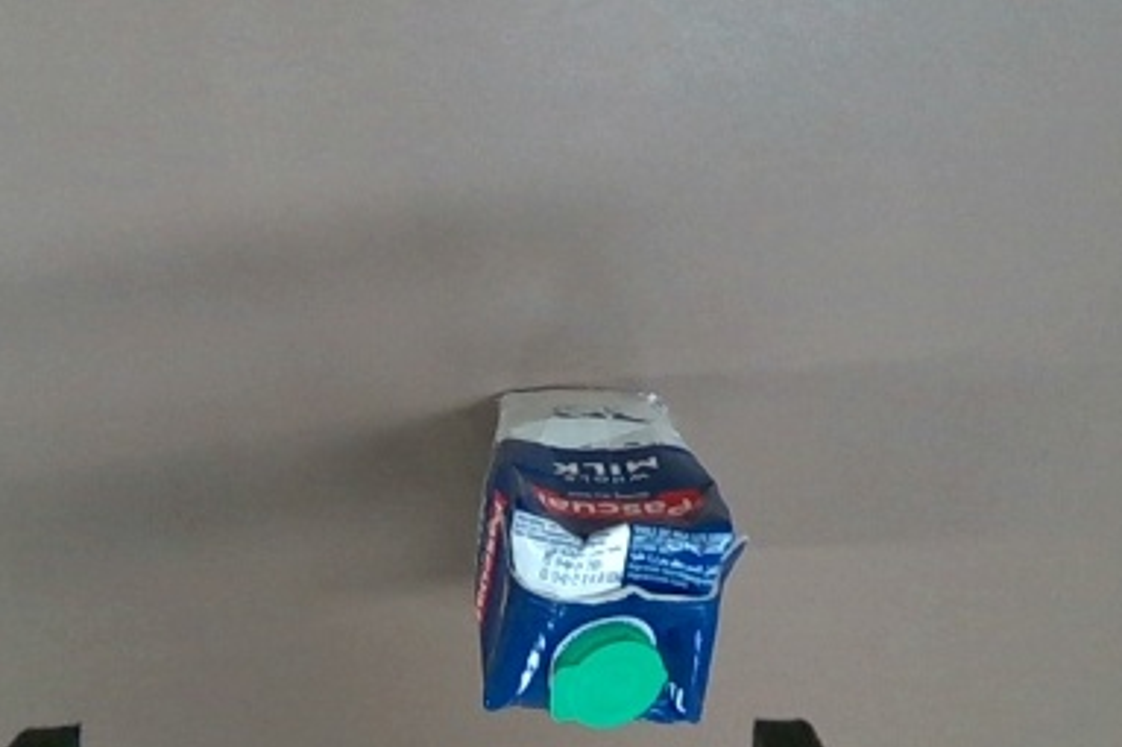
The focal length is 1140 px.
Width-wise, the green cap at pixel column 607, row 675 comes in at 34 mm.
In this image, the depth of the green cap at pixel column 607, row 675 is roughly 321 mm.
